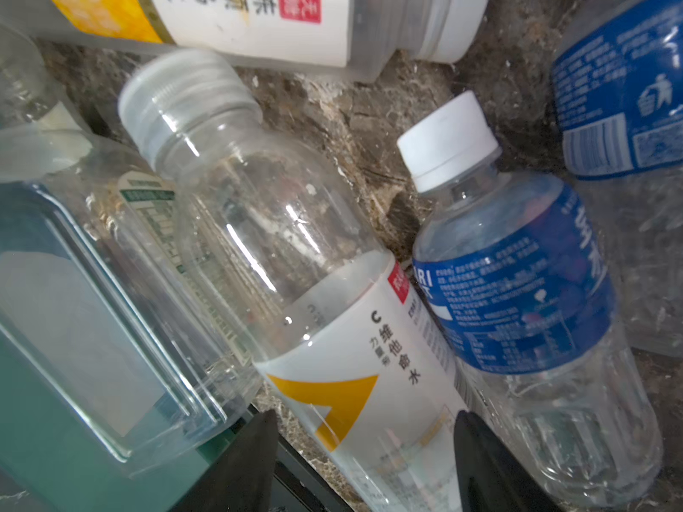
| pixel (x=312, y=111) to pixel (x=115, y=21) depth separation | 4.5 cm |
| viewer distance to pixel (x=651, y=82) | 8.0 cm |
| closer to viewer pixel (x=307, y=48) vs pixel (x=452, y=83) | Pixel (x=307, y=48) |
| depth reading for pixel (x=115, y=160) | 10.9 cm |
